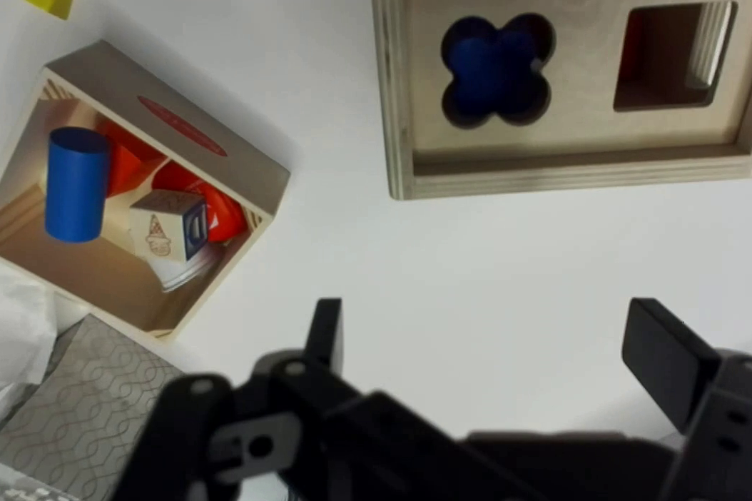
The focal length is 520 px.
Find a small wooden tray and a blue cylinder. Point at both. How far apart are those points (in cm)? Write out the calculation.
Small wooden tray: at (209, 128), depth: about 31.2 cm
Blue cylinder: at (75, 193), depth: about 28.6 cm
Difference in the image plane: about 7.6 cm
Depth difference = 31.2 - 28.6 = 2.6 cm
Distance = sqrt(difference in the image plane^2 + depth difference^2) = sqrt(7.6^2 + 2.6^2) = 8.0 cm
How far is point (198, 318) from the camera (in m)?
0.42
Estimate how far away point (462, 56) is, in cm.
18.4
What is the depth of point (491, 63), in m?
0.19
